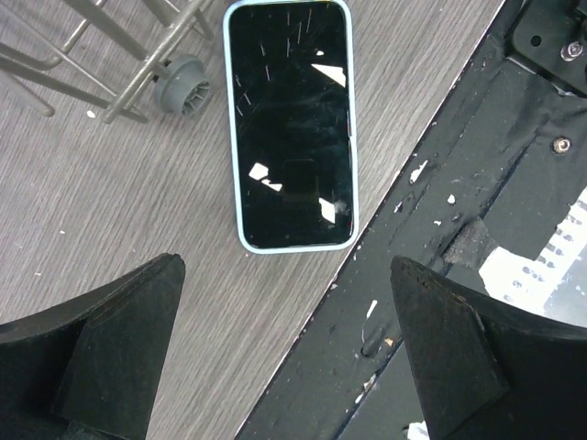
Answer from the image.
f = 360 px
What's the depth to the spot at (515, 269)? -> 233 mm
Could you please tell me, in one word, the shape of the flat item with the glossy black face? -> Rectangular
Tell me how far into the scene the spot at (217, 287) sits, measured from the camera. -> 241 mm
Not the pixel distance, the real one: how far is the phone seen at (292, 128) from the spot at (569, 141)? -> 173 mm
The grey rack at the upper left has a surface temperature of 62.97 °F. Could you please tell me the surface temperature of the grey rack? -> The surface temperature of the grey rack is 62.97 °F.
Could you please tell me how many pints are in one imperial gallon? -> Eight pints
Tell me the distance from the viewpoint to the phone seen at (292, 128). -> 218 mm
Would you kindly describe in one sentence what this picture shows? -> A phone-like object with a black face and a pale edge lies on a grey wood-grain surface between two dark gripper fingers, with part of a grey rack at the upper left and a worn black surface on the right.
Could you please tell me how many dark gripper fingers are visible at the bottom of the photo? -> There are two dark gripper fingers.
